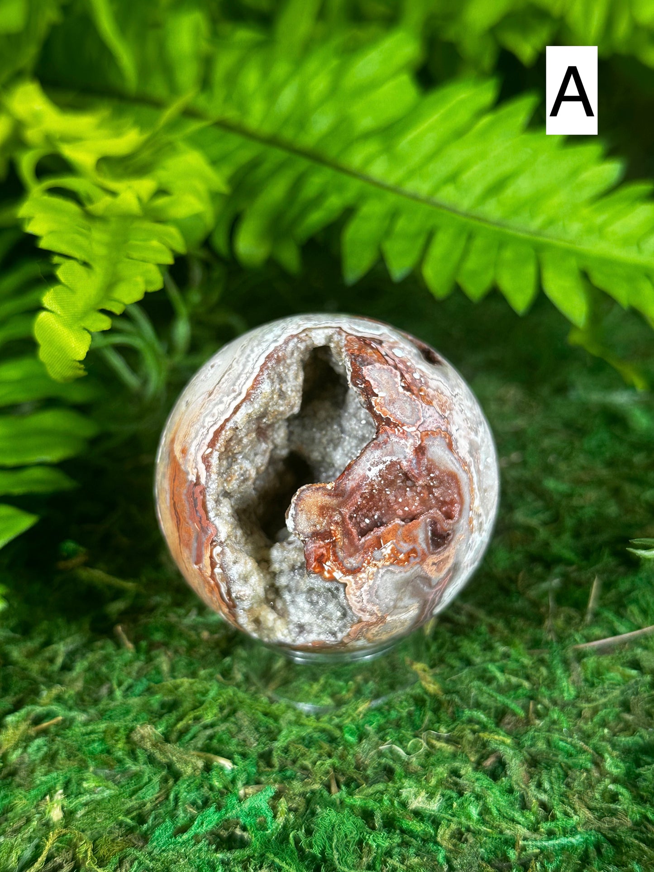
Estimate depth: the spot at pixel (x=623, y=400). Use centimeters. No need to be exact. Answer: I'd estimate 25 cm.
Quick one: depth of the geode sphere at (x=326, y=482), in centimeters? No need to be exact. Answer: 17 cm, roughly.
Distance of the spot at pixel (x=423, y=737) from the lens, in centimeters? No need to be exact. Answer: 18 cm from the camera.
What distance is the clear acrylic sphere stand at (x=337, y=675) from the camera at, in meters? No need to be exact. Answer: 0.19 m.
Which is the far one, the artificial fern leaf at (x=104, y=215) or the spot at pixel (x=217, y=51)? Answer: That would be the spot at pixel (x=217, y=51).
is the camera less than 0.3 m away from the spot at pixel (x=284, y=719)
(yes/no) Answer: Yes.
